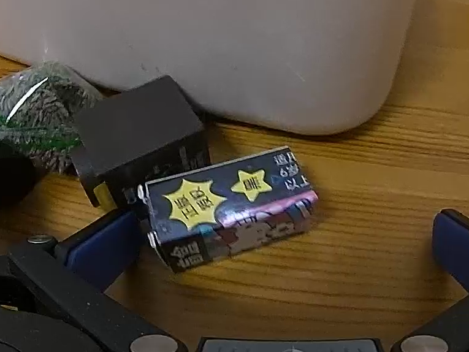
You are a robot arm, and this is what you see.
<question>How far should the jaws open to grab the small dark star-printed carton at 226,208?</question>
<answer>Approx. 29 millimetres</answer>
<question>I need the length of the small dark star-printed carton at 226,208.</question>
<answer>Approx. 50 millimetres</answer>
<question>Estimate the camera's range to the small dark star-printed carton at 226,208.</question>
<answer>Approx. 133 millimetres</answer>
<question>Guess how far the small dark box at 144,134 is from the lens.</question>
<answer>Approx. 142 millimetres</answer>
